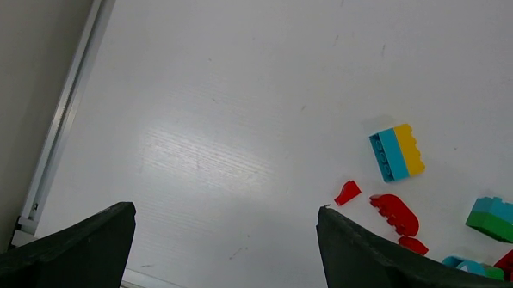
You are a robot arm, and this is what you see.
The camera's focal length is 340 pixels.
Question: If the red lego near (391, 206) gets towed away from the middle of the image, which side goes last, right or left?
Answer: left

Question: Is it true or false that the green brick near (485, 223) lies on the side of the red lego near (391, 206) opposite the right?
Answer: false

